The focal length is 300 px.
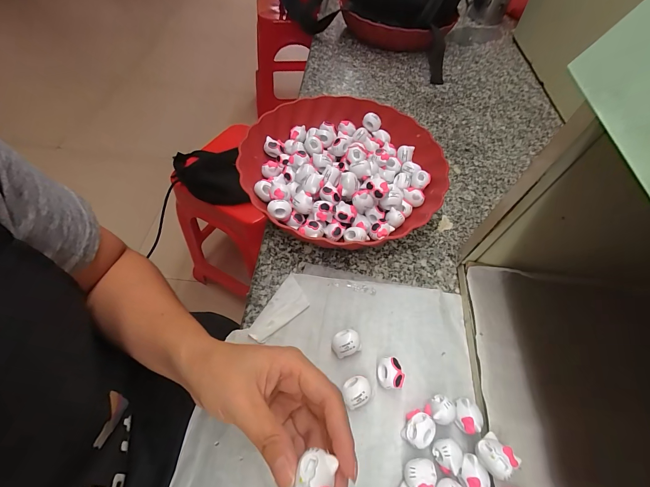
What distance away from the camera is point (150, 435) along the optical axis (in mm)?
285

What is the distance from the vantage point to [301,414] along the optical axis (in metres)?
0.201

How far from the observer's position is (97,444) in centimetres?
21.9

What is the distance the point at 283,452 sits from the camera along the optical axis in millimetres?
164

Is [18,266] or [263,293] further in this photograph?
[263,293]

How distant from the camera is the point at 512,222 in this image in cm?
25.5

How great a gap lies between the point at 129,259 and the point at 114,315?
8.4cm

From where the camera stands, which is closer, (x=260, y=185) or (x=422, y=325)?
(x=422, y=325)

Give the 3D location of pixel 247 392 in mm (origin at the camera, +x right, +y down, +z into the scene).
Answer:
(-48, 91, 181)

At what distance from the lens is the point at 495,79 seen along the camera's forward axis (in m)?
0.572

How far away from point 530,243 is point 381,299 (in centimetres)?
14.5

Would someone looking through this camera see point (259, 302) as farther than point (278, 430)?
Yes

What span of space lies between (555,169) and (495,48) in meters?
0.623

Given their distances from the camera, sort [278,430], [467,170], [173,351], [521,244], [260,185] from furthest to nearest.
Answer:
[467,170]
[260,185]
[521,244]
[173,351]
[278,430]

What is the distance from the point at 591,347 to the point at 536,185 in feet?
0.623

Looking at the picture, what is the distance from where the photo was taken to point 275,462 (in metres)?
0.162

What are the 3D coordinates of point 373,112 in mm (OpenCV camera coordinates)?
(68, -185, 419)

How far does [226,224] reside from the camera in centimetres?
71.8

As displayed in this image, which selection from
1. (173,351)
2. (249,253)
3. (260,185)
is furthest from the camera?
(249,253)

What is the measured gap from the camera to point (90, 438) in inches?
8.38

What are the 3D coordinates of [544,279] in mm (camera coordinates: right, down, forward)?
(220, 36, 298)

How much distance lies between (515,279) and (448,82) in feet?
1.399

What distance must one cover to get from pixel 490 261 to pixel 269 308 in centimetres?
22.6
